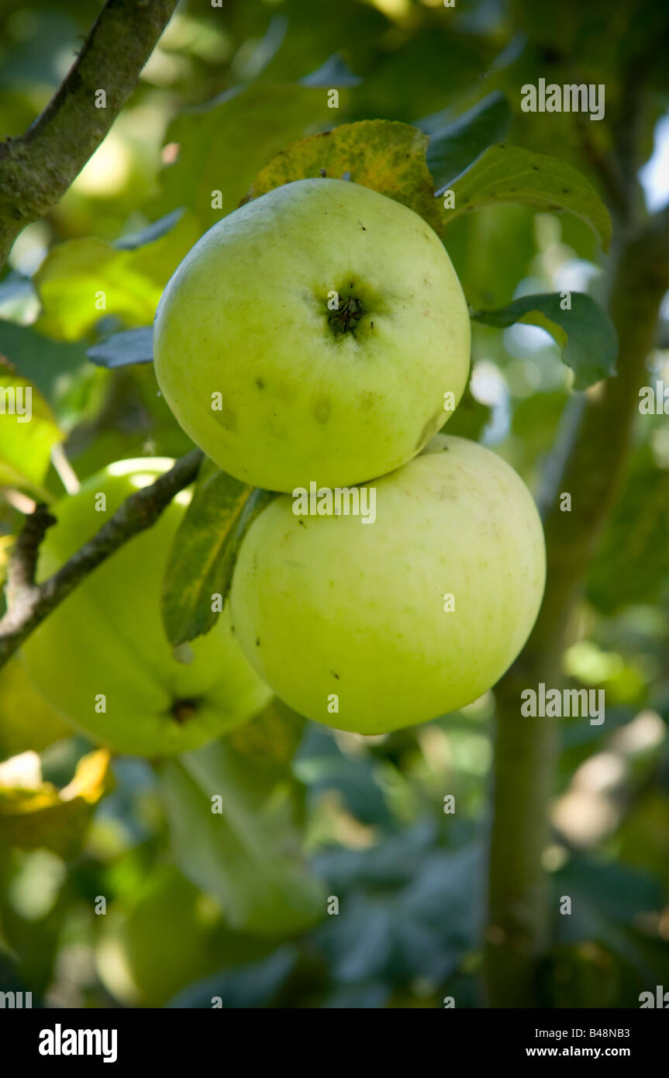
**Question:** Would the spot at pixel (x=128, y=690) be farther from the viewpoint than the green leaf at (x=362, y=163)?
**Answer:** Yes.

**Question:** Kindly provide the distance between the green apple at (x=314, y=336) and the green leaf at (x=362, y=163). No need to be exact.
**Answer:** 6 cm.

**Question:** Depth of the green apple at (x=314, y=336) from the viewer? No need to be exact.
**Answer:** 34 cm.

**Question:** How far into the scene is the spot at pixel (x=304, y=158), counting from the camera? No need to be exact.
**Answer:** 38 cm.

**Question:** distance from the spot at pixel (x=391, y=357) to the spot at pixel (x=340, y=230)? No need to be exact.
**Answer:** 3 cm.

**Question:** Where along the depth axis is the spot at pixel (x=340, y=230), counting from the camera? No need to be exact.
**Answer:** 35 cm.

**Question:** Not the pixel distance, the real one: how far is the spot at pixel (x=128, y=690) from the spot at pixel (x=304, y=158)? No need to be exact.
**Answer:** 18 cm.

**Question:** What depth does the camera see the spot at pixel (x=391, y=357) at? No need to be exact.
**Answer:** 35 cm.

